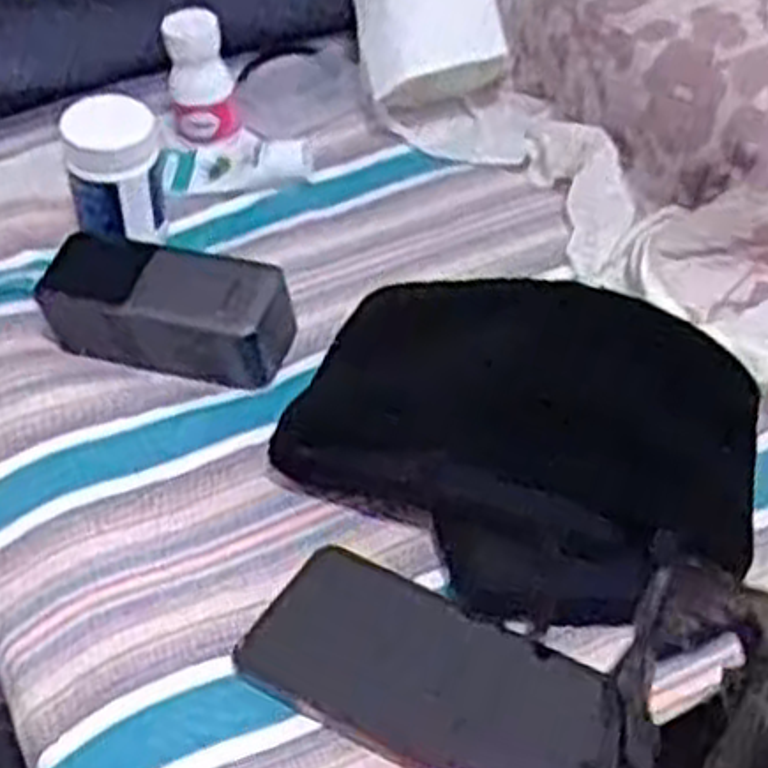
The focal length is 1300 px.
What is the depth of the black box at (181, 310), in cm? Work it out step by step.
Endpoints: (36, 285), (296, 337)
Real size: about 14.8 cm
Apparent size = sqrt((296 - 36)^2 + (337 - 285)^2) = 265 px
Depth = focal length * real size / apparent size = 1300 * 14.8 / 265 = 72.6 cm
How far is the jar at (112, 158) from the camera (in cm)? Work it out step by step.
Endpoints: (112, 93), (112, 235)
Real size: about 8.5 cm
Apparent size = 235 - 93 = 142 px
Depth = focal length * real size / apparent size = 1300 * 8.5 / 142 = 77.8 cm
